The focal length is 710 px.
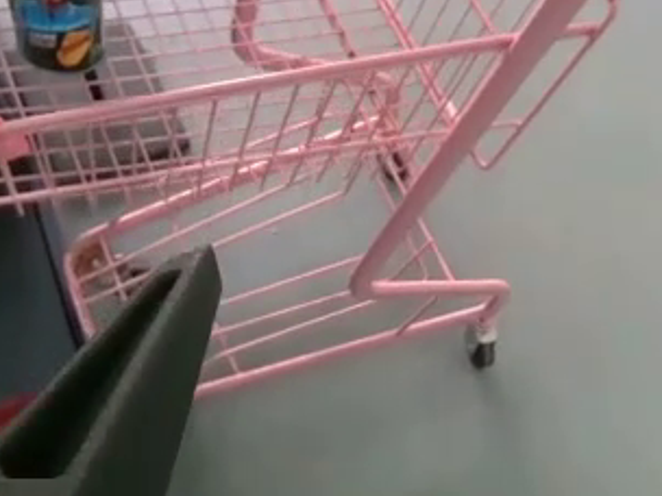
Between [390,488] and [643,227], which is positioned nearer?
[390,488]

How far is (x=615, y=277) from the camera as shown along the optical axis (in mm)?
1293

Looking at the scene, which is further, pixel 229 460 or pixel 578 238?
pixel 578 238

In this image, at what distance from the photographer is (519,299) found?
4.105ft

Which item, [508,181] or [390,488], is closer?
[390,488]

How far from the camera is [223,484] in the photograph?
1.07 metres

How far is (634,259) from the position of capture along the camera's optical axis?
131.5 centimetres

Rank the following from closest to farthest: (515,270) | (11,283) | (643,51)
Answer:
(11,283), (515,270), (643,51)

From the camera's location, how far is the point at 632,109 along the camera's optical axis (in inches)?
58.48

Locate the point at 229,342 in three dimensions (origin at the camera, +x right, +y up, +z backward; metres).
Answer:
(-0.153, -0.150, -1.145)

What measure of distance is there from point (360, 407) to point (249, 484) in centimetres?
20.3

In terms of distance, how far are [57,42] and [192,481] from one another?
68.0cm

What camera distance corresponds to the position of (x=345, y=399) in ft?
3.75

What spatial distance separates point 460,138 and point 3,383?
2.387 feet

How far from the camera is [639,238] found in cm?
133.8

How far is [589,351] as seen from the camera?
1.22 m

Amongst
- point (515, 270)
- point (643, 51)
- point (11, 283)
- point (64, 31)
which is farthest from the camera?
point (643, 51)

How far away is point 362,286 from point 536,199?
0.68m

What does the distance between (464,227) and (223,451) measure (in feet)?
1.89

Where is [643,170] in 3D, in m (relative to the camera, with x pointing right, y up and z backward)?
(0.644, 0.160, -1.416)

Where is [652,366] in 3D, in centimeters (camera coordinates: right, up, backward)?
(57.9, -21.4, -121.6)

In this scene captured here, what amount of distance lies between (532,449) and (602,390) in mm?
173

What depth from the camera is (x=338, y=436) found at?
111.4cm
